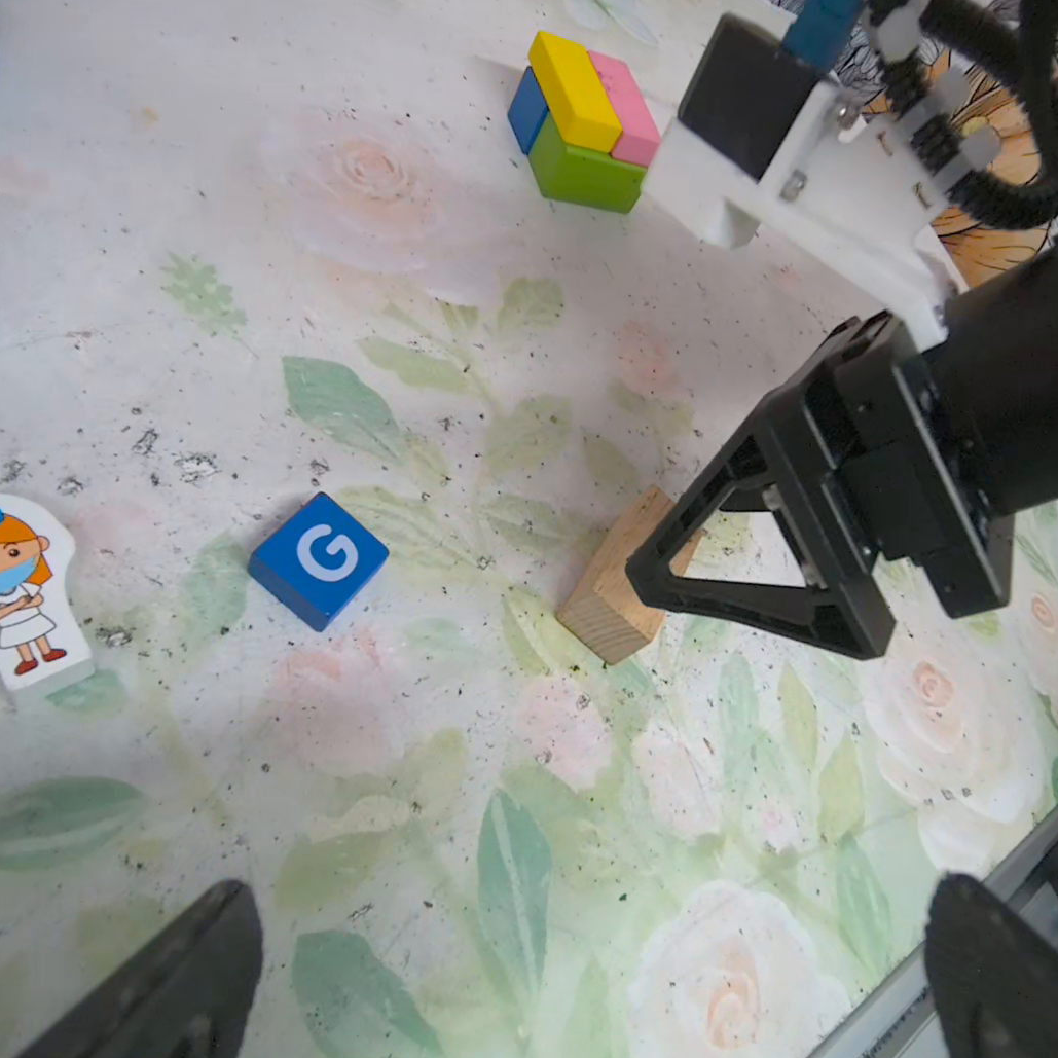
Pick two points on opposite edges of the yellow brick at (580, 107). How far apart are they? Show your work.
Physical span ≈ 6.8 cm
Opposite edges: (544, 31), (601, 151)
Span in the image = √((601 − 544)² + (151 − 31)²) = 133 px
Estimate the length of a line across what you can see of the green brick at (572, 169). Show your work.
Physical span ≈ 6.4 cm
Opposite edges: (533, 147), (634, 204)
Span in the image = √((634 − 533)² + (204 − 147)²) = 116 px
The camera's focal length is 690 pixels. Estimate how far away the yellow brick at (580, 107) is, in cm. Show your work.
Depth = focal length × physical span ÷ span in the image = 690 × 6.8 ÷ 133 = 35.3 cm
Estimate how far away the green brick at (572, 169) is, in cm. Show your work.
Depth = focal length × physical span ÷ span in the image = 690 × 6.4 ÷ 116 = 38.1 cm
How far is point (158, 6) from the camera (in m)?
0.302
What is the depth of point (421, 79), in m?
0.371
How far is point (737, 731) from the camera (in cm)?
28.9
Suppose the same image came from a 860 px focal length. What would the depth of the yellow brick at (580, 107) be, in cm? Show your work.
Depth = focal length × physical span ÷ span in the image = 860 × 6.8 ÷ 133 = 44.0 cm
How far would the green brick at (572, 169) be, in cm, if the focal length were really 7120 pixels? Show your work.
Depth = focal length × physical span ÷ span in the image = 7120 × 6.4 ÷ 116 = 392.8 cm
